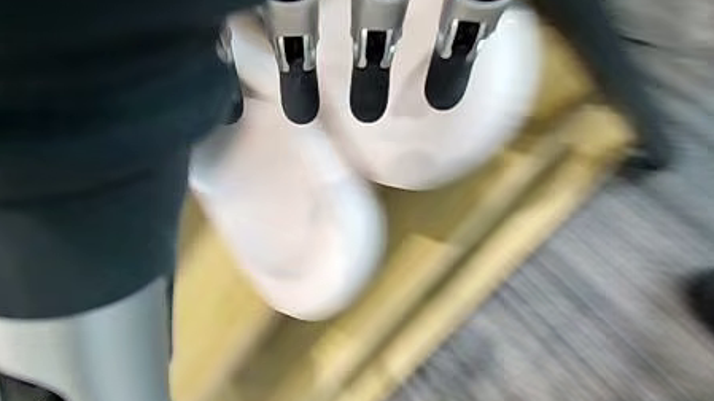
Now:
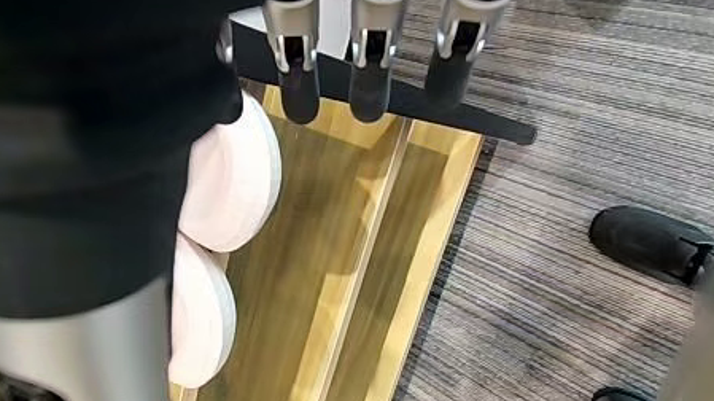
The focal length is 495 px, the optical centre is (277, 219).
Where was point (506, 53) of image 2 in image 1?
[685, 63]
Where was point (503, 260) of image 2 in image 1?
[576, 280]
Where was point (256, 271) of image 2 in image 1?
hidden
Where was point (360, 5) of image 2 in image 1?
on the gripper
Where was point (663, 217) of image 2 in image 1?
out of view
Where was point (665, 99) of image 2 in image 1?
out of view
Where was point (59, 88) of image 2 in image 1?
on the gripper
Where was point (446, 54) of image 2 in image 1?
on the gripper
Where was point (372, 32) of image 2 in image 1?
on the gripper
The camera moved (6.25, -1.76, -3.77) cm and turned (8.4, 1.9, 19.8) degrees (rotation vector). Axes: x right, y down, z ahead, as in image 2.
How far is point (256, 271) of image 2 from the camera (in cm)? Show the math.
In image 1: hidden, so can't triangulate
Depth by eye ≈ 50.2 cm
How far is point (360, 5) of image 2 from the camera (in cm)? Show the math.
In image 1: it moves with the camera, so can't triangulate
Depth by eye ≈ 13.1 cm
